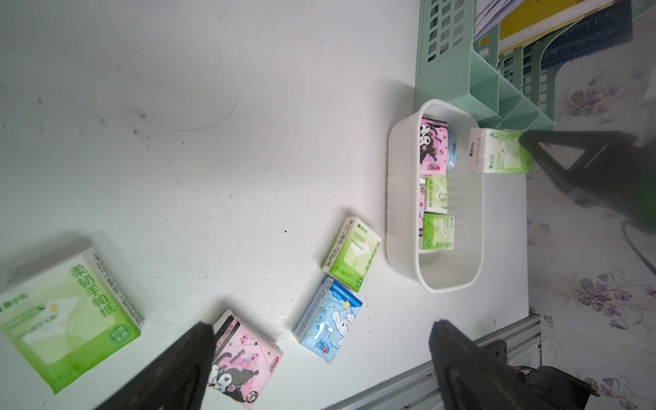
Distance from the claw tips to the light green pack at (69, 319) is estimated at 0.19 m.
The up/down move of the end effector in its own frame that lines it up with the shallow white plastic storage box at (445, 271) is 0.18 m down.
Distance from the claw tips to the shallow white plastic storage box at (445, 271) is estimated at 0.36 m.
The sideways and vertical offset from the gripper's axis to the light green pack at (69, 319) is 0.18 m left and 0.05 m down.
